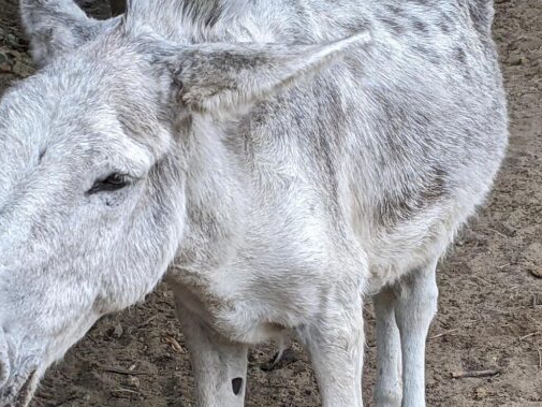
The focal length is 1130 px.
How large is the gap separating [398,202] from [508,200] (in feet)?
8.25

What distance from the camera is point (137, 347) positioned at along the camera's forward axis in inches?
194

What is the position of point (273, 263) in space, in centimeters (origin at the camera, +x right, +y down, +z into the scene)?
(1, 16, 301)

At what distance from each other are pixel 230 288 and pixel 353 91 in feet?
2.64

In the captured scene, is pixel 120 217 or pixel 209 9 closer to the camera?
pixel 120 217

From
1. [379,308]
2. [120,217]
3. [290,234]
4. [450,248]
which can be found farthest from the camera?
[450,248]

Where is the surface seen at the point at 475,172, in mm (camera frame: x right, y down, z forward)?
(728, -110, 4028)

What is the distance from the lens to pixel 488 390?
4.64 metres

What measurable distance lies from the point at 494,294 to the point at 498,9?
351cm

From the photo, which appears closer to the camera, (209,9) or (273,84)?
(273,84)

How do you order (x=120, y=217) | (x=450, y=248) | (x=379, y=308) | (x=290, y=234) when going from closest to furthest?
1. (x=120, y=217)
2. (x=290, y=234)
3. (x=379, y=308)
4. (x=450, y=248)

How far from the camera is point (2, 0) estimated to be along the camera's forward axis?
7616 mm

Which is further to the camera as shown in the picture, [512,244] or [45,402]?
[512,244]

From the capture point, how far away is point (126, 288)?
253 cm

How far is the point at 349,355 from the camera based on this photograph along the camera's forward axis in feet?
10.5

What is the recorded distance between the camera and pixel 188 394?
15.2 ft

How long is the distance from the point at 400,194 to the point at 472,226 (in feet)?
7.51

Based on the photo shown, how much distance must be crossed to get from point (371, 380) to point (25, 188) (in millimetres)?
2839

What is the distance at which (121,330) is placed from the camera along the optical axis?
5038 millimetres

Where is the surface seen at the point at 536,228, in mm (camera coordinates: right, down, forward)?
(1337, 125, 5724)

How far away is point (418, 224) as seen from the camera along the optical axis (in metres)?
3.70

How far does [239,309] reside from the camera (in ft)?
10.1

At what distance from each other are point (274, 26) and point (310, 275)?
0.72 metres
